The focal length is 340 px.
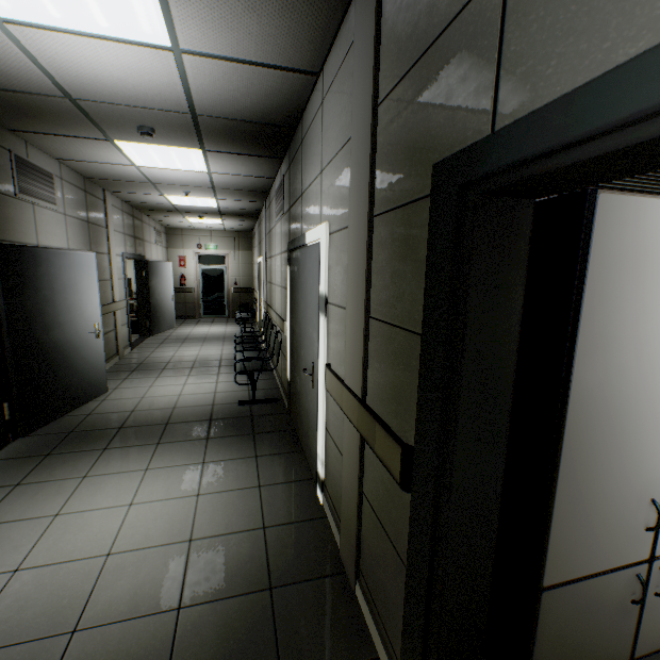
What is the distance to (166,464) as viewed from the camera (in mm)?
3253

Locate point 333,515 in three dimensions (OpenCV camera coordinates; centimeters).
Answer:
(3, 135, 248)

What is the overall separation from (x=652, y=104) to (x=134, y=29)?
2746 millimetres

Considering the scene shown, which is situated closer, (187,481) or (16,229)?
(187,481)

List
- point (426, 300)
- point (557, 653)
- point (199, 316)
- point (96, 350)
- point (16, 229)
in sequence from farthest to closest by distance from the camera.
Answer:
point (199, 316) → point (96, 350) → point (16, 229) → point (557, 653) → point (426, 300)

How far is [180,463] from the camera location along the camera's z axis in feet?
10.8

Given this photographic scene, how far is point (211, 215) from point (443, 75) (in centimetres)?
912

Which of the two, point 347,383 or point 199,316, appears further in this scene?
point 199,316

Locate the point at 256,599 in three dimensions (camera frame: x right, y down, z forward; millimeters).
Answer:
(-422, 1535, 1936)

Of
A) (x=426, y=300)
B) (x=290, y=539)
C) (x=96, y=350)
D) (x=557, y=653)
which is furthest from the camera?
(x=96, y=350)

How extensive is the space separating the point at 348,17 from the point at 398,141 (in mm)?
1148

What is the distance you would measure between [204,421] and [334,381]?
266 cm

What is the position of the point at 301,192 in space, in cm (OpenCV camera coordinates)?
(-28, -137, 337)

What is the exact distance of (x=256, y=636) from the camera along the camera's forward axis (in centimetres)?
174

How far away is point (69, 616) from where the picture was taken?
1.82 m

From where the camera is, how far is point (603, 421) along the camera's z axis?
127 centimetres

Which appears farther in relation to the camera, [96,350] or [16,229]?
[96,350]

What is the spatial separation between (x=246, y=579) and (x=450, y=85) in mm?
2628

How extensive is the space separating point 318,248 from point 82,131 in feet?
10.4

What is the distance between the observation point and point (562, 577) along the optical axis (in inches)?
53.4

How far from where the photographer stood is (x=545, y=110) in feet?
2.30

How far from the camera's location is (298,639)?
5.69 feet

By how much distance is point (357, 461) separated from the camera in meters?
1.88
